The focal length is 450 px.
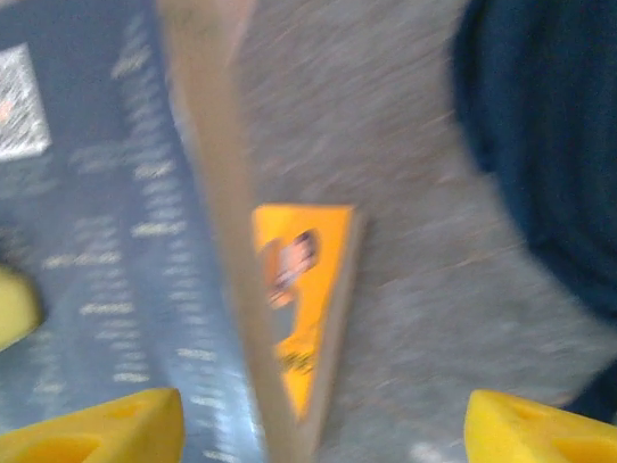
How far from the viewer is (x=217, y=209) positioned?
105 millimetres

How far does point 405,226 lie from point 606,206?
0.565ft

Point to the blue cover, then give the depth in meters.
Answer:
(189,304), 0.110 meters

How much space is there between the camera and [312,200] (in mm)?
444

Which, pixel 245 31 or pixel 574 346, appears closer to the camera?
pixel 574 346

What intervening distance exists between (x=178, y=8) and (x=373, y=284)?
0.958 feet

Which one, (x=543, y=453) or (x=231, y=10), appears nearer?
(x=543, y=453)

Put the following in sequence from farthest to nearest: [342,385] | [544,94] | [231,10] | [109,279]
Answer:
[231,10] > [342,385] > [544,94] > [109,279]

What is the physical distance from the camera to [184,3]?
10.1 centimetres

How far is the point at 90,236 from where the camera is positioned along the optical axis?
119mm

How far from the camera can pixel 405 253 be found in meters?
0.349

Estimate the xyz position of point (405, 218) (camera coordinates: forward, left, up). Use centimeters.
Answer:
(35.6, -7.8, 1.0)

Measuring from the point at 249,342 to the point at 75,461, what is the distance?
0.150 feet

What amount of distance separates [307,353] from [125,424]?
0.309m

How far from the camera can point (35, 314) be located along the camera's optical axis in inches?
5.20

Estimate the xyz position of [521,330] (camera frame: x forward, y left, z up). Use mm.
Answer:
(271, -134, -62)

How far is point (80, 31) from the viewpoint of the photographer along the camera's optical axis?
10.7cm

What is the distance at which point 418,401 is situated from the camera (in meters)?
0.310
